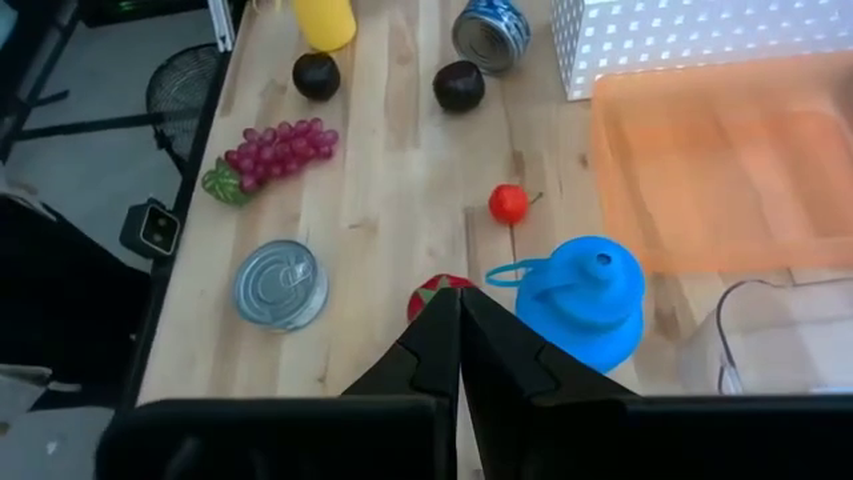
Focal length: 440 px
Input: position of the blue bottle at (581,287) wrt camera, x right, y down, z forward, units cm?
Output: (7.4, 2.4, 20.4)
